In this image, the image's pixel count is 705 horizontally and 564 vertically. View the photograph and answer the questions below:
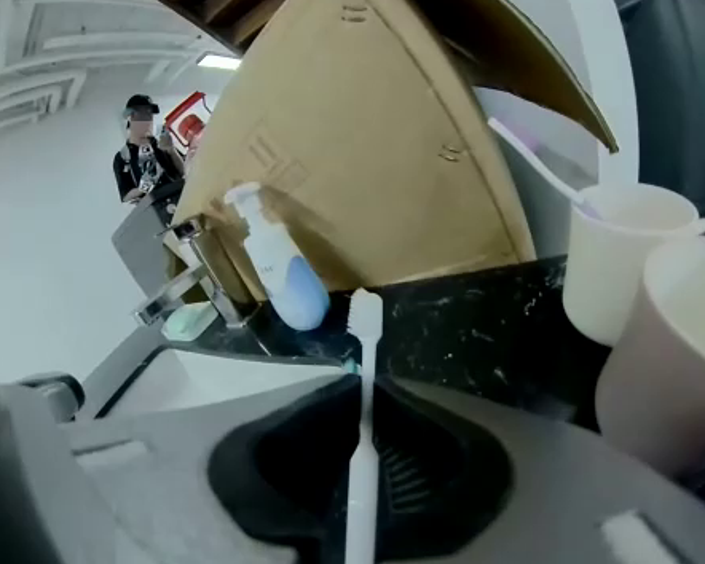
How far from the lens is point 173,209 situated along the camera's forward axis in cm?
58.4

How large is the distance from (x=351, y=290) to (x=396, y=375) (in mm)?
149

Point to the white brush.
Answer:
[359,329]

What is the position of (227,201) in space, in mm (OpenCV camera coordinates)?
(-122, -75, 211)

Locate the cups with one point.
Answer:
(686, 329)

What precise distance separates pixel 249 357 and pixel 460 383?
9.68 inches

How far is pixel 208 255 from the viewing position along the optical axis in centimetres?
30.1

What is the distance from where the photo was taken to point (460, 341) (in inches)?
7.37

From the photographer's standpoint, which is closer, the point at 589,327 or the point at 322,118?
the point at 589,327

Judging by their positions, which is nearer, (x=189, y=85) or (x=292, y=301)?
(x=292, y=301)

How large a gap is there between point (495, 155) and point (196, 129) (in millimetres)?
605

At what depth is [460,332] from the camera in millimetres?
194

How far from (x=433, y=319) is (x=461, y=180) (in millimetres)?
128

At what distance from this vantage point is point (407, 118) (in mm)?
151

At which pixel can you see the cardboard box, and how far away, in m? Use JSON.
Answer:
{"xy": [367, 136], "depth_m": 0.169}

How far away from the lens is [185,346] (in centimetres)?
36.8

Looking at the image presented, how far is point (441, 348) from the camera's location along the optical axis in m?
0.191

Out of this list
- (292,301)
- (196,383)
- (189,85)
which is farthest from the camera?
(189,85)

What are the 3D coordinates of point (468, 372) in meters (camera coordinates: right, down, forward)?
(0.084, 0.068, 0.163)

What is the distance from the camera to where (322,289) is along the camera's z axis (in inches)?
10.56
